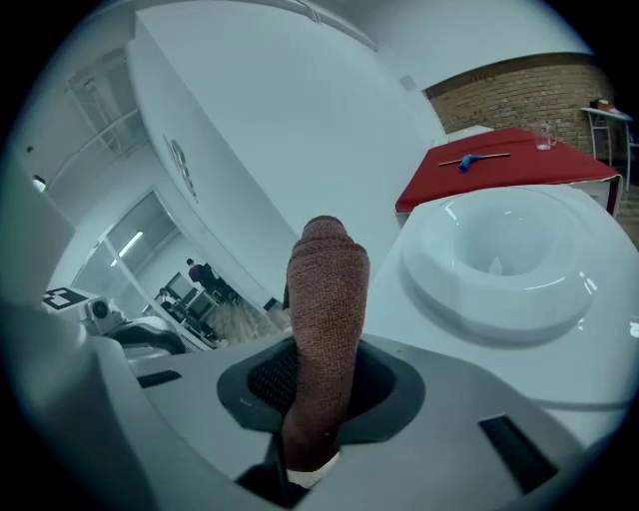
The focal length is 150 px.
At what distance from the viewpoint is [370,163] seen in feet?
1.433

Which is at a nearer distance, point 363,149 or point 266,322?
point 363,149

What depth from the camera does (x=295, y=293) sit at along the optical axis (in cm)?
7.4

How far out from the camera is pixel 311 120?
301 millimetres

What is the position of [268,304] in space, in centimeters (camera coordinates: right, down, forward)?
(-79.8, 69.0, 206.1)

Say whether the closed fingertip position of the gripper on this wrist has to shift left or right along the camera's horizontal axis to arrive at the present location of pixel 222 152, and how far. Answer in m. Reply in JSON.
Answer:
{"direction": "left", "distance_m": 0.189}

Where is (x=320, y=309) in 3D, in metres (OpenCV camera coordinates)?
(-0.001, 0.024, 0.066)

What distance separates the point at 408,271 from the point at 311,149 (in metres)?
0.331

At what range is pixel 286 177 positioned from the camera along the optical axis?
26.5 cm

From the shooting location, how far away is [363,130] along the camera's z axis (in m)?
0.433

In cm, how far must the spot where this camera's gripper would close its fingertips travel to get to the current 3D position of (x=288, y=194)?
24.3

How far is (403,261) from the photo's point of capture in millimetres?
140

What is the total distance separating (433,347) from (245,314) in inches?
116.99

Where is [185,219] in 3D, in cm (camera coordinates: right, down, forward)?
(-169.0, -47.3, 143.4)

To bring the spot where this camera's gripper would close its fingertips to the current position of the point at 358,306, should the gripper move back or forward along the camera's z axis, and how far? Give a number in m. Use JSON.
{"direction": "back", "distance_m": 0.035}

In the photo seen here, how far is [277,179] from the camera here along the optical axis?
254 millimetres

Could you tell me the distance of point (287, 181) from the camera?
0.872 feet

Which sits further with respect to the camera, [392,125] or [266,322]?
[266,322]

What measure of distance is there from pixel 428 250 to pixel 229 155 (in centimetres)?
33.8

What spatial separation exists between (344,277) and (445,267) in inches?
3.40

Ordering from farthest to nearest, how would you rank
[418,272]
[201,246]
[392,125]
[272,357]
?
[201,246] → [392,125] → [418,272] → [272,357]

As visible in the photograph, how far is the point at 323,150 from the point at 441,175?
52.1 cm

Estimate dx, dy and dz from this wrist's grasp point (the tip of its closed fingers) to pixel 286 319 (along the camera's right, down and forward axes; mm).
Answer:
(-425, 679, 1555)

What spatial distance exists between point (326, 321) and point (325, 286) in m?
0.016

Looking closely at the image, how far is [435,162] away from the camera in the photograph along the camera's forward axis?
0.641 meters

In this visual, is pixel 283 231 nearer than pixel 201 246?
Yes

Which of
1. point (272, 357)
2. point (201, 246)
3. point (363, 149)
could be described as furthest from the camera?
point (201, 246)
